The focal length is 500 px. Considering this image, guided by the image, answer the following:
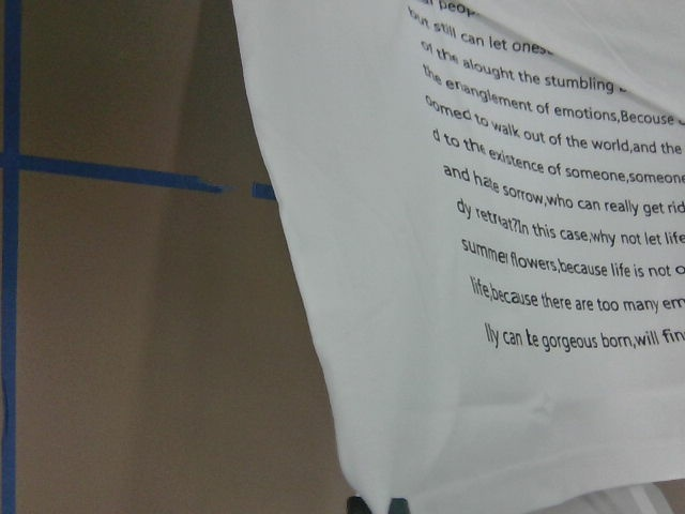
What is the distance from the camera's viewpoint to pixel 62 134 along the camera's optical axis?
32.3 cm

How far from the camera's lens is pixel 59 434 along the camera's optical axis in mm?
346

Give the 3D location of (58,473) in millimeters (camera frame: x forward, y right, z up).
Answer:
(352, -202, -152)

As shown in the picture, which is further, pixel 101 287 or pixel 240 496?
pixel 240 496

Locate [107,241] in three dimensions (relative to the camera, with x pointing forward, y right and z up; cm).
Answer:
(33.3, -15.7, 1.2)

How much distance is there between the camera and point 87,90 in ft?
1.051

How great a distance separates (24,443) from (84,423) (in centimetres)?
4.2

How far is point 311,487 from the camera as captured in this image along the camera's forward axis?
383mm

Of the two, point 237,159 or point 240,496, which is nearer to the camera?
point 237,159

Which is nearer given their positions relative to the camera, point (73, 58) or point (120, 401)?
point (73, 58)

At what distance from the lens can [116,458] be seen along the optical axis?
0.357m

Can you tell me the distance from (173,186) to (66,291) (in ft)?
0.325

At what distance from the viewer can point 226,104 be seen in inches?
13.09

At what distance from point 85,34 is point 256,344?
23.2 centimetres

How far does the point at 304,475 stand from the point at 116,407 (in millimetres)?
147

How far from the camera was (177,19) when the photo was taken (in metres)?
0.319

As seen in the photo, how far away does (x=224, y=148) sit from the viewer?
13.31 inches

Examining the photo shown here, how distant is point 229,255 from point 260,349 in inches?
2.87

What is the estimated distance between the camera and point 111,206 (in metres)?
0.332

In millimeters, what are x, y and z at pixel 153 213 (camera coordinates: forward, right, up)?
(337, -128, 31)

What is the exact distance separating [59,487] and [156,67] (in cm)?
30.0

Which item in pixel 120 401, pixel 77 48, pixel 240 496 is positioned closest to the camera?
pixel 77 48

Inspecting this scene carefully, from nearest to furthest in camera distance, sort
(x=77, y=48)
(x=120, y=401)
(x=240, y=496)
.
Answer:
(x=77, y=48)
(x=120, y=401)
(x=240, y=496)
